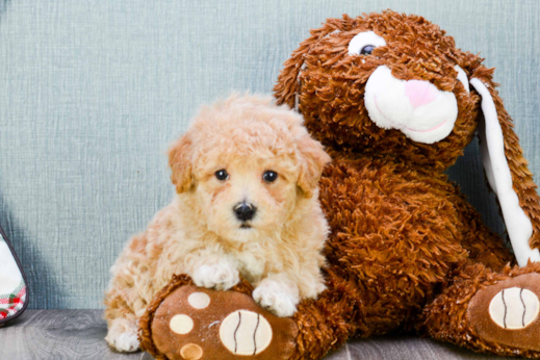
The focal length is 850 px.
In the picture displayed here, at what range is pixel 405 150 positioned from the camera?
1177 mm

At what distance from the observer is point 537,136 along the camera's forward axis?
4.47 ft

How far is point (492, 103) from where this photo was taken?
1.19 meters

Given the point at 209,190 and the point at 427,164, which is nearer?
the point at 209,190

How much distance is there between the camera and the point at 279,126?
102 cm

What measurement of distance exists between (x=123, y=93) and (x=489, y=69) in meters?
0.57

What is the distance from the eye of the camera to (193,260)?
104 cm

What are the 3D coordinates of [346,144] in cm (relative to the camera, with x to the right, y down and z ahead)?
(11, -5, 120)

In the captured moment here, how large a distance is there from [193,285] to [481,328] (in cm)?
36

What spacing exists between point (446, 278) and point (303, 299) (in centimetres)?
22

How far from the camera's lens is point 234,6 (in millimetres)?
1358

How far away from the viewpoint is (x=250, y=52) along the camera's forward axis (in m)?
1.36

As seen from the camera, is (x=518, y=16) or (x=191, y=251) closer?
(x=191, y=251)

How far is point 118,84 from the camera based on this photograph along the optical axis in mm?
1368

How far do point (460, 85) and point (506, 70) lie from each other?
0.25 meters

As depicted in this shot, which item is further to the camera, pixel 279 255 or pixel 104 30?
pixel 104 30

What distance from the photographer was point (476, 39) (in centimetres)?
136

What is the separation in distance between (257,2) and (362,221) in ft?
1.41

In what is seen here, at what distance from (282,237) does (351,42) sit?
30 cm

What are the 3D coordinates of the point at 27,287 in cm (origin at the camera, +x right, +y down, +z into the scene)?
(-37, 17, 134)

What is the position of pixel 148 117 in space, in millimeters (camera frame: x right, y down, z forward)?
(-191, -100, 1368)
